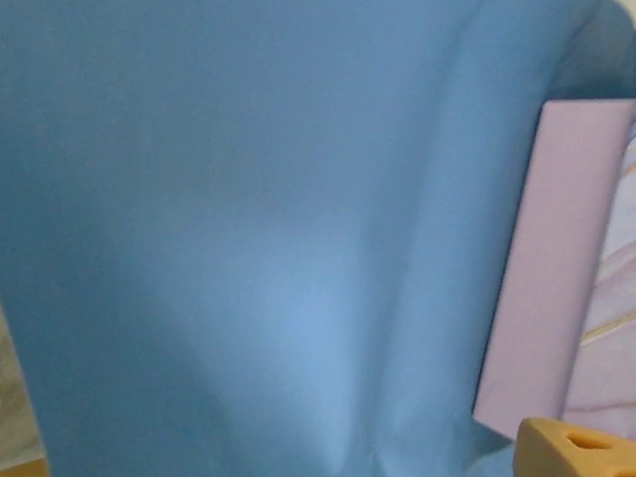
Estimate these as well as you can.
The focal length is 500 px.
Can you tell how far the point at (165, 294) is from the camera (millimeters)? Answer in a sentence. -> In this image, the depth of the point at (165, 294) is roughly 116 mm.
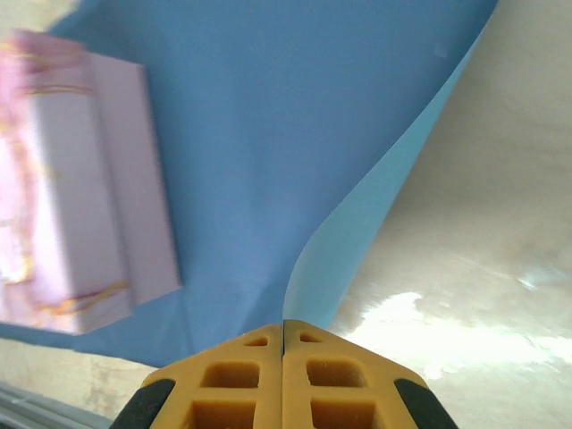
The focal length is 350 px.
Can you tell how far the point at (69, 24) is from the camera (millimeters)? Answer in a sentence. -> In this image, the depth of the point at (69, 24) is roughly 260 mm.
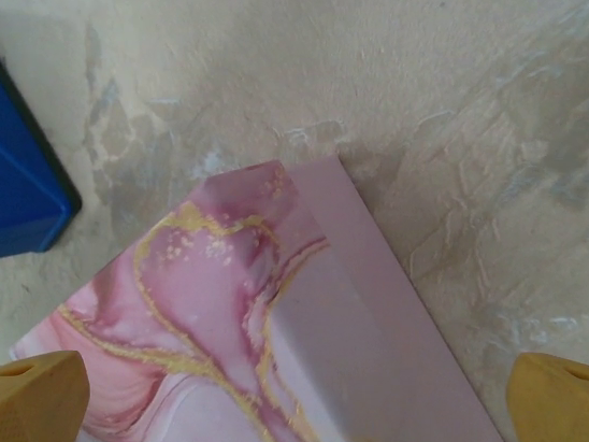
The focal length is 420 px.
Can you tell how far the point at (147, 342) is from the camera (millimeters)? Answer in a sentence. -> In this image, the depth of the point at (147, 342) is roughly 123 mm.
